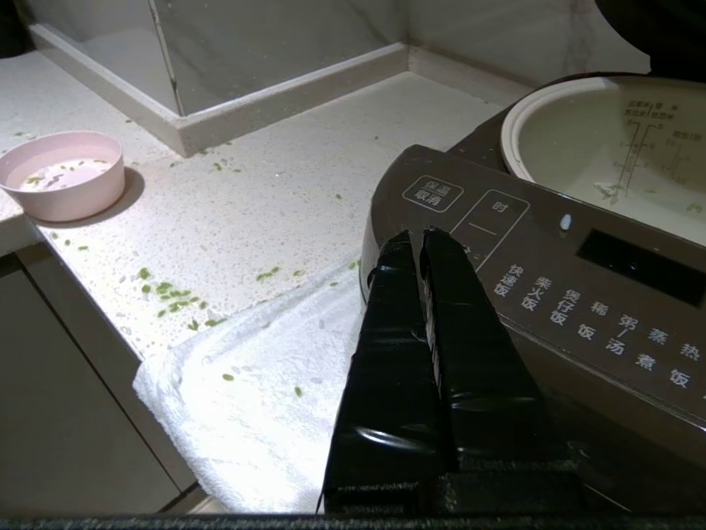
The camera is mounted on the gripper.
**Question:** Pushed sideways the long way to the frame's border, which border does the pale pink bowl seen at (72, 193) hit, right or left?
**Answer:** right

**Question:** Is less or more of the pale pink bowl seen at (72, 193) found on the photo's right half than on its left half?
**Answer:** less

